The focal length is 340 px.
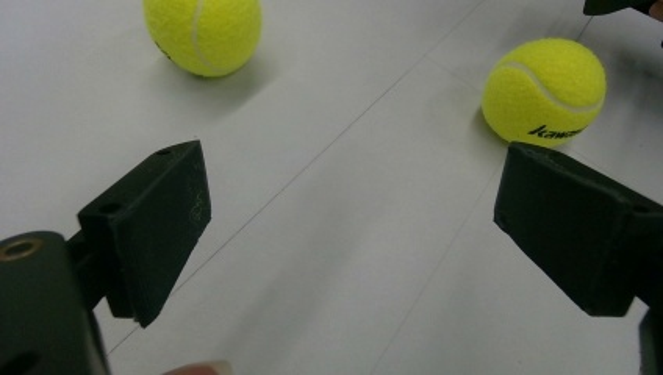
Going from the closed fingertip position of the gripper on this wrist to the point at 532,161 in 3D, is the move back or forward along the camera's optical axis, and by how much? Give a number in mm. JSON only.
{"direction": "back", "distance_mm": 23}

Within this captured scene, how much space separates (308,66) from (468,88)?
123 mm

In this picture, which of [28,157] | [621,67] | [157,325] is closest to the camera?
[157,325]

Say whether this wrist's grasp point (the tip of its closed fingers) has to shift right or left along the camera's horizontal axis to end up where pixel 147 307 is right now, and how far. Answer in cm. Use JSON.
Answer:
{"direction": "left", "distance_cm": 4.2}

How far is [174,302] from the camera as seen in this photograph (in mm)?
152

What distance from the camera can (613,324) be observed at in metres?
0.18

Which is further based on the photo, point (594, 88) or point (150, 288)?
point (594, 88)

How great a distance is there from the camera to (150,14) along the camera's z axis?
181 mm

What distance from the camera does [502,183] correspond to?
0.10 metres

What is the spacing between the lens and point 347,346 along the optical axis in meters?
0.16

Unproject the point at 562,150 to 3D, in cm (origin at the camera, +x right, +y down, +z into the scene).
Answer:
(16.7, -2.7, 24.4)

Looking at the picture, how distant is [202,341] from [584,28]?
1.402 ft

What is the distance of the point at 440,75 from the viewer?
0.860ft

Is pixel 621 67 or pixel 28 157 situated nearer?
pixel 28 157

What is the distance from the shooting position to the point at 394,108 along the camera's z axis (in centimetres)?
23.6

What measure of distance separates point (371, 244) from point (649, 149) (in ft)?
0.80

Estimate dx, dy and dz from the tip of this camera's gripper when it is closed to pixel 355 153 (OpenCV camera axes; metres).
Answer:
(0.010, -0.016, 0.103)

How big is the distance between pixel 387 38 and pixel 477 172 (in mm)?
134

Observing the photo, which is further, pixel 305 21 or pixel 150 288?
pixel 305 21

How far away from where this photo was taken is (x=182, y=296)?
0.505 feet

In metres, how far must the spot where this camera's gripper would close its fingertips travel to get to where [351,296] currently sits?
0.08

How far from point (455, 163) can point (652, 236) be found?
16.2 centimetres

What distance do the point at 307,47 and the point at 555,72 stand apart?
0.532 ft

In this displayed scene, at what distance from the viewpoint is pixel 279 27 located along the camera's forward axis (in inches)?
10.16

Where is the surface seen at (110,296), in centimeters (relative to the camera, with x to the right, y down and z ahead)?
(-4.3, 2.1, 6.6)

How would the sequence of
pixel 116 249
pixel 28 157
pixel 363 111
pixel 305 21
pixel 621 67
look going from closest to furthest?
pixel 116 249 → pixel 28 157 → pixel 363 111 → pixel 305 21 → pixel 621 67

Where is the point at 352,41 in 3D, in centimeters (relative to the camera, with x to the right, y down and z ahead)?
(1.7, -11.4, 26.5)
